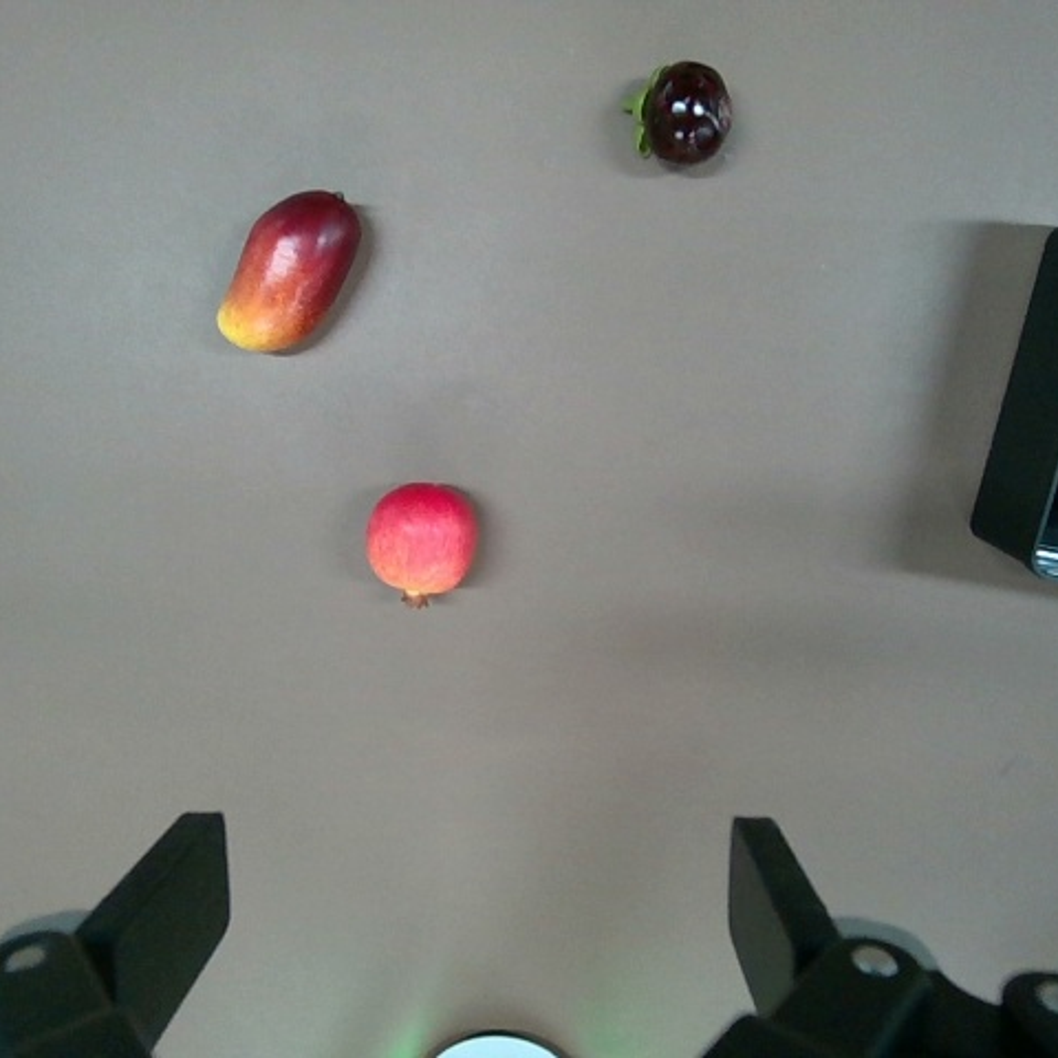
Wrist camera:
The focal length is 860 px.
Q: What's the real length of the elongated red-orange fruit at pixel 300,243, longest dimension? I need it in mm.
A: 113mm
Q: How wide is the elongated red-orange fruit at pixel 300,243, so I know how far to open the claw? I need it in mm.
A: 65mm
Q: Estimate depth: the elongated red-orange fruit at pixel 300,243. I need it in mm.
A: 551mm
